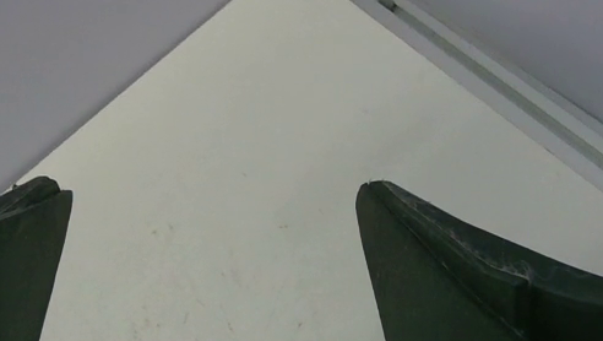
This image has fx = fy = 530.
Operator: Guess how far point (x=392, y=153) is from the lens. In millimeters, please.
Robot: 430
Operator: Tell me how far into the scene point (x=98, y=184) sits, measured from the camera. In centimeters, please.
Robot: 51
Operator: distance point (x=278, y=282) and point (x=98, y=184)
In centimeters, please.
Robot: 21
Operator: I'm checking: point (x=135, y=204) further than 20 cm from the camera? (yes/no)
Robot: yes
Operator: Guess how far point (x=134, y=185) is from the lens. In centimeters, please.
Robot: 49
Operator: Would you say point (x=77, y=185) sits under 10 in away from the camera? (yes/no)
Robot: no
